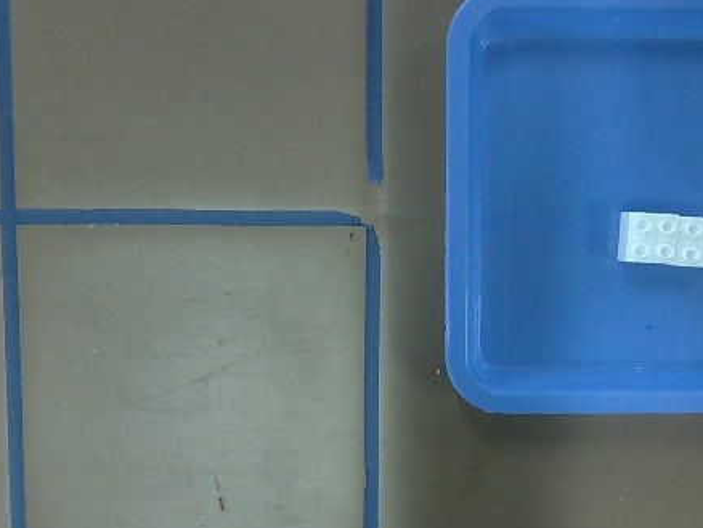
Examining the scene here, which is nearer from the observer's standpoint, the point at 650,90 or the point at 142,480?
the point at 650,90

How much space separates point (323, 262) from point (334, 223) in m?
0.027

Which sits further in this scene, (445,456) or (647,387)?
(445,456)

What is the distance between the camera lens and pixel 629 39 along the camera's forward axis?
1.574ft

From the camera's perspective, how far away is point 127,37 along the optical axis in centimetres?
50.2

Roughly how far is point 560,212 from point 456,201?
0.079 meters

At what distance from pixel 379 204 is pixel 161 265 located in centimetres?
15.1

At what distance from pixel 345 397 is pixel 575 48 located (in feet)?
0.905

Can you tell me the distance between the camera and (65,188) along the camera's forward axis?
1.669 ft

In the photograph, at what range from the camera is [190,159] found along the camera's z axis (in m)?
0.503

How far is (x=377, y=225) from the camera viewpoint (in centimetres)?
49.7

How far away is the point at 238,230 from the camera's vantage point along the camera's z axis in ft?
1.649

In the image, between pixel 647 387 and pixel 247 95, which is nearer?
pixel 647 387

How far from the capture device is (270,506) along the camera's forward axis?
509mm

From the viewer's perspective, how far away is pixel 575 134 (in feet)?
1.592

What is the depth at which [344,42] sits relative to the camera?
493 mm

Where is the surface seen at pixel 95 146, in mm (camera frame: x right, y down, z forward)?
(-167, -76, 506)

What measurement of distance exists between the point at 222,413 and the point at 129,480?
0.080m

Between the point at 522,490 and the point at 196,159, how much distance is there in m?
0.313

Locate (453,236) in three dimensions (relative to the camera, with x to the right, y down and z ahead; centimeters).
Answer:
(6.4, -1.7, 46.2)

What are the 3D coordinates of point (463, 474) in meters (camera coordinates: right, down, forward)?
(0.076, 0.144, 0.500)
